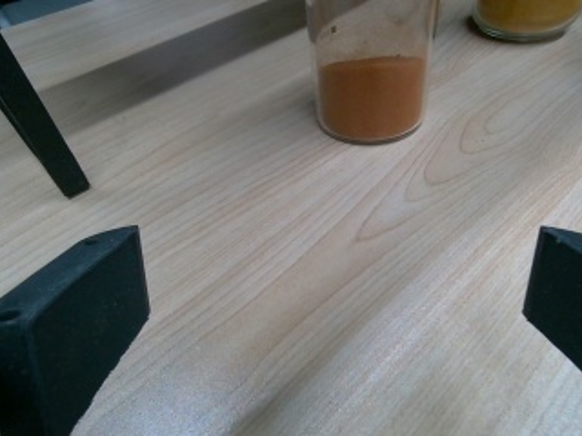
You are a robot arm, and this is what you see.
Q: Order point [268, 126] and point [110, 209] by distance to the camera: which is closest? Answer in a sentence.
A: Checking point [268, 126] against point [110, 209], the one with less depth is point [110, 209].
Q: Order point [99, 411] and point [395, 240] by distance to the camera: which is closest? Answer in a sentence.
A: Checking point [99, 411] against point [395, 240], the one with less depth is point [99, 411].
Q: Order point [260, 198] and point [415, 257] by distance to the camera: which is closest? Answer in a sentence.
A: Checking point [260, 198] against point [415, 257], the one with less depth is point [415, 257].
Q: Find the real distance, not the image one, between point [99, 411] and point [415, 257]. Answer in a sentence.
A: The estimated distance from point [415, 257] to point [99, 411] is 14.4 centimeters.
